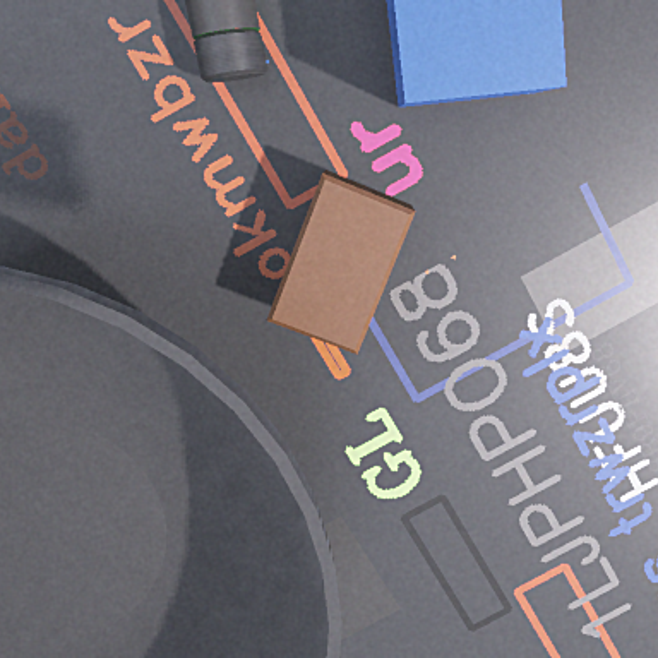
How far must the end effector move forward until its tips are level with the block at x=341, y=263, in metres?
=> 0.119
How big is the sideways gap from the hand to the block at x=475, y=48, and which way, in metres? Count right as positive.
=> 0.019
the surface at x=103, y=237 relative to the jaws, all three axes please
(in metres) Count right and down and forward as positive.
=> (-0.078, -0.006, 0.135)
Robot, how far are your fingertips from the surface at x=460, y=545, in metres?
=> 0.158
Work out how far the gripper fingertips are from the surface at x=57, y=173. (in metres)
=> 0.164
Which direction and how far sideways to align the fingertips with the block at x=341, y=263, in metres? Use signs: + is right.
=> -0.013
